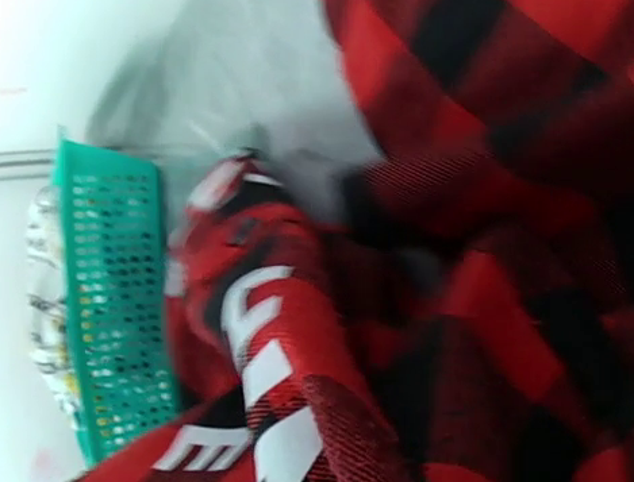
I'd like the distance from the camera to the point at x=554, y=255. It's about 14.1cm away.
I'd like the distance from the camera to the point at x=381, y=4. It's about 20.7cm away.
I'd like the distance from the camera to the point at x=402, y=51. It's about 19.9cm away.
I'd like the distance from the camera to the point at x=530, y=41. It's about 15.2cm away.
